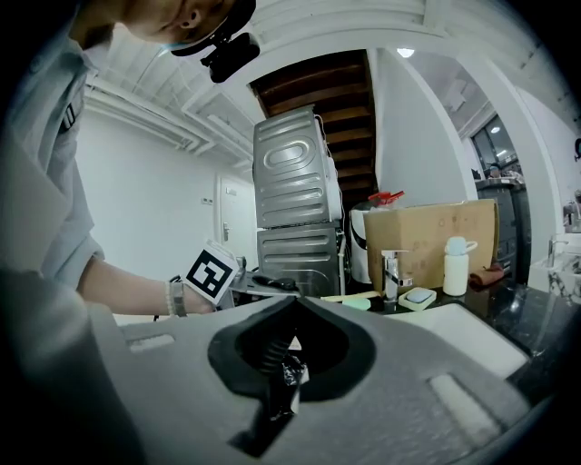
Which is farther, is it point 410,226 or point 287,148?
point 287,148

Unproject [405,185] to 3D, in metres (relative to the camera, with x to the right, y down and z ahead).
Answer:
(1.198, -0.458, 1.197)

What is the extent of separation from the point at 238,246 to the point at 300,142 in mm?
2399

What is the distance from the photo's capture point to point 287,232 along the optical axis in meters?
0.825

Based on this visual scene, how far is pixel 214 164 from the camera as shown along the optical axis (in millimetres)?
2236

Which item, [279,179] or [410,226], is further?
[279,179]

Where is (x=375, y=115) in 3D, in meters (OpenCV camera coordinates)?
(0.968, -1.334, 1.205)

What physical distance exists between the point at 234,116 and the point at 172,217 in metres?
1.646

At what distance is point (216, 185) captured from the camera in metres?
2.280

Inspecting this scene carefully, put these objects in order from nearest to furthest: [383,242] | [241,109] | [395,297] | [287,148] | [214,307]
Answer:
[214,307], [395,297], [383,242], [287,148], [241,109]

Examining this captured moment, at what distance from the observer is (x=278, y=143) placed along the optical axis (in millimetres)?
853

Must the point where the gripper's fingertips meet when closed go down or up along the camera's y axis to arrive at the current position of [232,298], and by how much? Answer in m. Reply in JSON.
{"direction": "down", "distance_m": 0.051}

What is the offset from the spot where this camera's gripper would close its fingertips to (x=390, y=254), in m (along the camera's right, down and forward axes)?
(0.317, 0.031, 0.274)

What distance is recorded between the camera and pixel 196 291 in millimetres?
168

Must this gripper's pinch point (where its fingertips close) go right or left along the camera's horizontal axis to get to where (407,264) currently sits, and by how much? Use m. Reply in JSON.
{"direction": "right", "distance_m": 0.393}

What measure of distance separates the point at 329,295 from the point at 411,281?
0.538 meters

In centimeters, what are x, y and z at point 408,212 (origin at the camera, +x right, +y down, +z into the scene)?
(39.5, -5.3, 38.7)

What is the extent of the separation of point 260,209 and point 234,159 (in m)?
2.365

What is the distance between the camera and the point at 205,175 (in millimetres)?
2062

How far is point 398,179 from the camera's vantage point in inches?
52.89

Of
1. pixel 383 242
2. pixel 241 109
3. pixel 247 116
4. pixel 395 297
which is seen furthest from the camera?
pixel 247 116

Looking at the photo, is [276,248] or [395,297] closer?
[395,297]

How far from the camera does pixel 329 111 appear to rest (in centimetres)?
137.6

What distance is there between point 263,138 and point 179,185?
1.616 m

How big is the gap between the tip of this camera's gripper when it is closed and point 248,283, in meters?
0.130

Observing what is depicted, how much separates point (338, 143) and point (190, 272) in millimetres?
2020

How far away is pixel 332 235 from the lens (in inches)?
29.20
